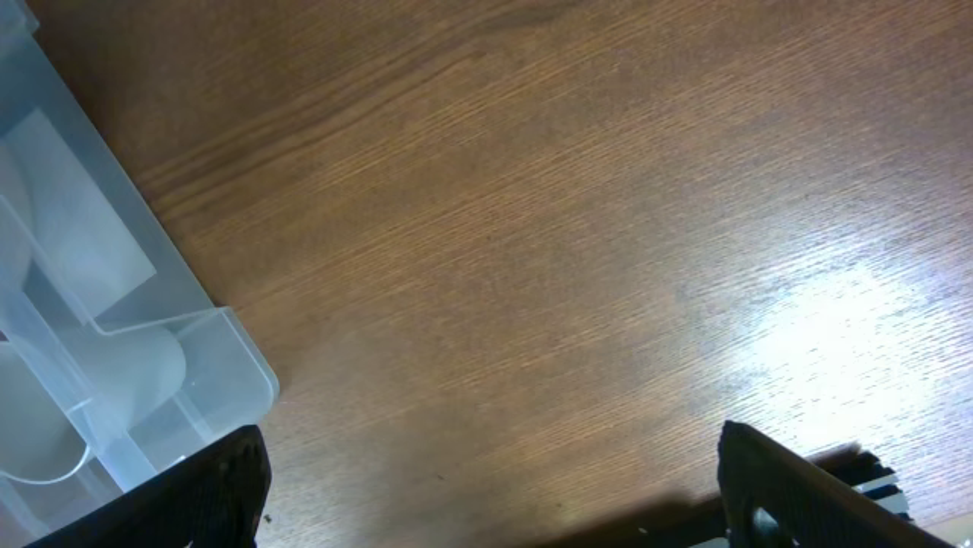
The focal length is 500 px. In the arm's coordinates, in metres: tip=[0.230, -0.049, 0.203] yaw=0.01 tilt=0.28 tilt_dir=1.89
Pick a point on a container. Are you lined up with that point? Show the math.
Container: at (137, 375)
Where the gripper would land: (514, 274)
Error right in the picture ≈ -0.210 m
Error up in the picture ≈ -0.053 m
Picture right, in the arm's axes = (cos(yaw), sin(yaw)) = (cos(0.01), sin(0.01)) = (1.000, 0.010)
Picture up, in the arm's axes = (-sin(yaw), cos(yaw)) = (-0.010, 1.000)
Move = error right * picture right + error up * picture up = -0.210 * (1.000, 0.010) + (-0.053) * (-0.010, 1.000) = (-0.209, -0.055) m
New position = tip + move = (0.230, -0.049) + (-0.209, -0.055) = (0.021, -0.104) m
Distance to move = sqrt((-0.209)^2 + (-0.055)^2) = 0.216 m
Lined up (within 0.02 m)? 0.216 >= 0.02, so no
